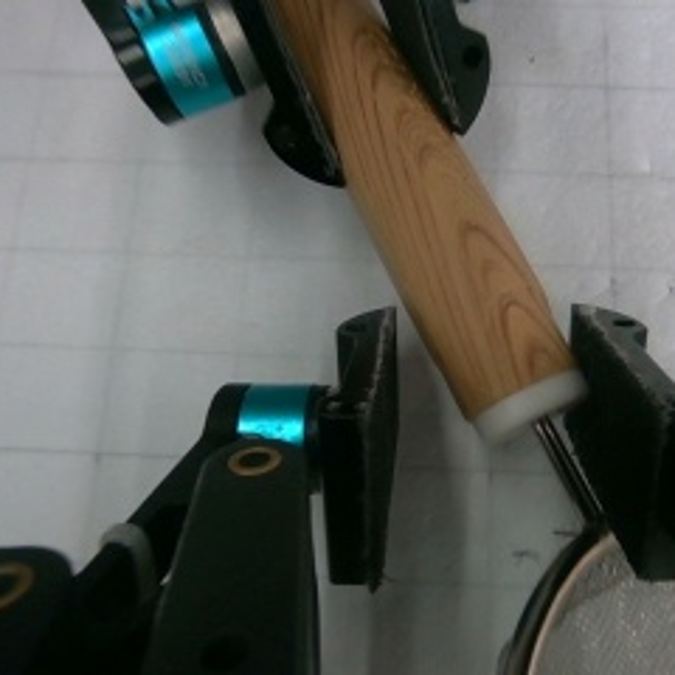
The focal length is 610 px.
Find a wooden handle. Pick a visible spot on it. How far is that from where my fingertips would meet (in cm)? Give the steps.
Where the fingertips would meet: at (470, 382), depth ≈ 11.2 cm
Wooden handle: at (459, 274), depth ≈ 9.1 cm
Ahead = object depth − fingertip depth = 9.1 − 11.2 = -2.1 cm
Right of the fingertips ≈ -0.3 cm
Down from the fingertips ≈ -1.8 cm
Distance = √(ahead² + right² + down²) = √((-2.1)² + (-0.3)² + (-1.8)²) = 2.8 cm
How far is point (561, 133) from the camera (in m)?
0.124
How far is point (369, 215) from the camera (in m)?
0.099
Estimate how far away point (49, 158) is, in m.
0.126
